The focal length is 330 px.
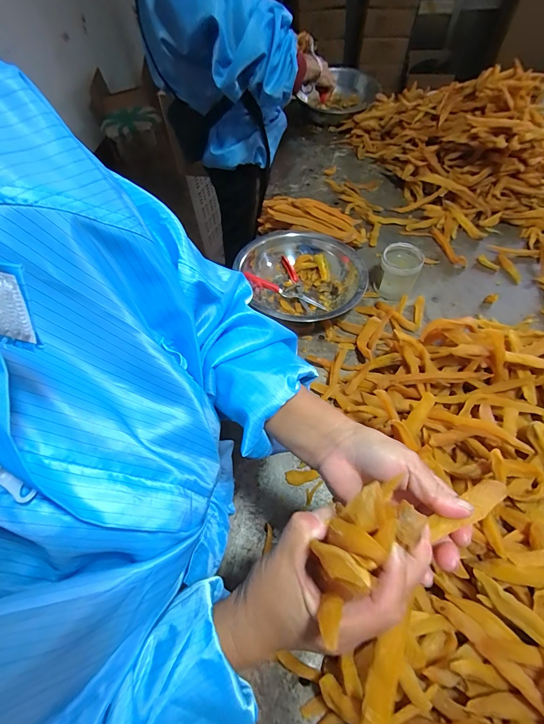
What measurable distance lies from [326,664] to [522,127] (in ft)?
3.72

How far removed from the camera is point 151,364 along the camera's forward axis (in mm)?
217

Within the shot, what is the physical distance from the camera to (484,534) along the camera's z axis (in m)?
0.41

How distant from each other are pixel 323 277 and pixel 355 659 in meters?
0.67

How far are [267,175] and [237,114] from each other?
0.17 metres

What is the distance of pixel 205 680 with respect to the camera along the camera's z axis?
0.711ft

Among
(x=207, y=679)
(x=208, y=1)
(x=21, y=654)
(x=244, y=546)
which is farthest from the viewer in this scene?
(x=208, y=1)

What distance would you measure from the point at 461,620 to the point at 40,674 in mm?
394

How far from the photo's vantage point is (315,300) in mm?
739

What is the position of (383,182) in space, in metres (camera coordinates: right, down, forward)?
(0.336, -0.542, 1.003)

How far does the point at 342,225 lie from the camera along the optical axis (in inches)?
30.98

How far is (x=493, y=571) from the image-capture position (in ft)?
1.21

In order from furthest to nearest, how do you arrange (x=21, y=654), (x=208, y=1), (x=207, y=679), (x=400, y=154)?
(x=400, y=154), (x=208, y=1), (x=207, y=679), (x=21, y=654)

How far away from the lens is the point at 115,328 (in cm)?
19.5

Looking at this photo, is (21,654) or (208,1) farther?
(208,1)

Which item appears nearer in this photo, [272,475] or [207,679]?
[207,679]

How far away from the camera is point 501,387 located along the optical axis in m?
0.54

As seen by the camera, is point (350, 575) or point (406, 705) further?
point (406, 705)

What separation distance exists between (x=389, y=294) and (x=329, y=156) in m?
0.63

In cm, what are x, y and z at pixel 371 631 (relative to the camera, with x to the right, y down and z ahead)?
(5.6, 15.2, 18.7)

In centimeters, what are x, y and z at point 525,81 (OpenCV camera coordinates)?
(66.7, -74.1, 87.4)

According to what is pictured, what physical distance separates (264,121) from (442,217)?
570 millimetres

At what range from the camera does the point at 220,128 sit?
36.11 inches
